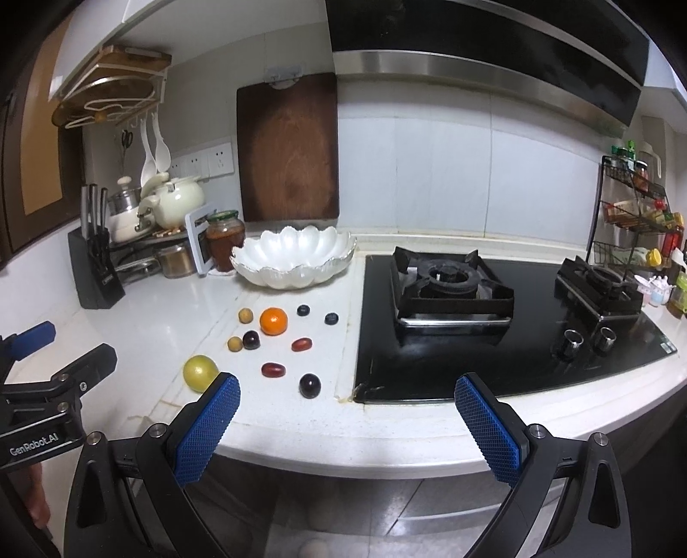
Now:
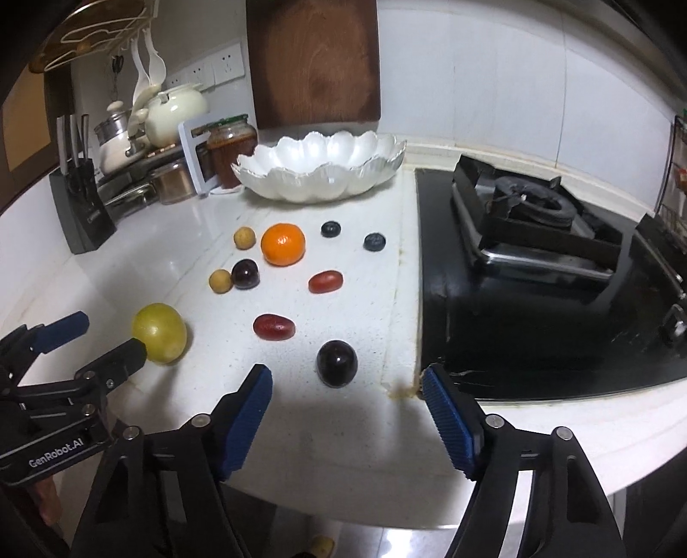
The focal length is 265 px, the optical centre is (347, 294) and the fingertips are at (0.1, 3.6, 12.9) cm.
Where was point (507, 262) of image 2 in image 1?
[425, 325]
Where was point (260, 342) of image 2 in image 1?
[266, 378]
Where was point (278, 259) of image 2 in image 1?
[271, 331]
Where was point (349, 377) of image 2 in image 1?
[317, 393]
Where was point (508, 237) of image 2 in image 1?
[416, 310]
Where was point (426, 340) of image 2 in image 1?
[358, 373]
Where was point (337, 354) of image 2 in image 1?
[310, 380]
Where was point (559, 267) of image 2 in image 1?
[467, 323]
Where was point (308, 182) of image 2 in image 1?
[287, 277]
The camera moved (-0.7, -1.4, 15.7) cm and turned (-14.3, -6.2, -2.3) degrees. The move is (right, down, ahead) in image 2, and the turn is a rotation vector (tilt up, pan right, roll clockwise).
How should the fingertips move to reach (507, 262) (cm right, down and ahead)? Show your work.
In image 1: (425, 325)
Lens distortion: too large to triangulate
Depth by eye ≈ 23.1 cm
Right of the camera ≈ 16.2 cm
Down from the camera ≈ -3.2 cm
Offset = (right, down, depth) - fingertips = (16.2, -3.2, 23.1) - (0.1, 3.6, 12.9) = (16.1, -6.8, 10.2) cm
Would closing now pinch that exact spot? no
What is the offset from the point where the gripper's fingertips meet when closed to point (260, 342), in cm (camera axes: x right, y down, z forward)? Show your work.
In image 1: (266, 378)
Lens distortion: too large to triangulate
Depth by eye ≈ 19.3 cm
Right of the camera ≈ -6.6 cm
Down from the camera ≈ 3.6 cm
Offset = (right, down, depth) - fingertips = (-6.6, 3.6, 19.3) - (0.1, 3.6, 12.9) = (-6.7, 0.0, 6.4) cm
Would closing now pinch that exact spot? no
